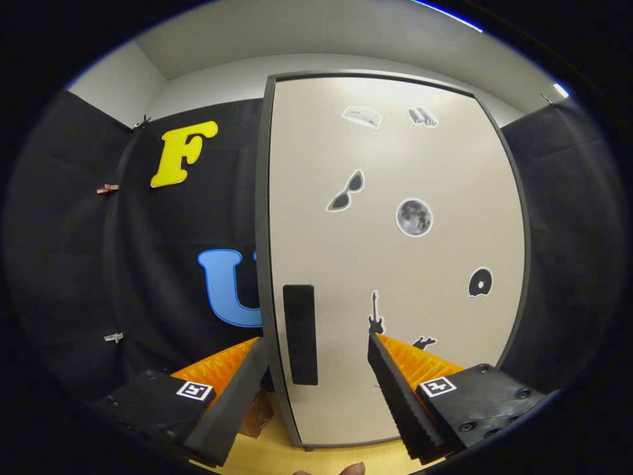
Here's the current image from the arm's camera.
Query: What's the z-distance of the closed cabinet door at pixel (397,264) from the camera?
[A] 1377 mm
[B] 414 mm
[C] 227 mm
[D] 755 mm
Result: C
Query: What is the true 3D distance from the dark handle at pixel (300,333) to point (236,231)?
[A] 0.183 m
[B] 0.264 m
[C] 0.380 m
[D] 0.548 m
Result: D
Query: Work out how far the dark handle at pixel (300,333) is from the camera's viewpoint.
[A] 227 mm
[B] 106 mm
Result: A
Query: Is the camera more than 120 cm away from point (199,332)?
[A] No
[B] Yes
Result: A
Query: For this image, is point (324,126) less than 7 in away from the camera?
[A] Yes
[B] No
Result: B
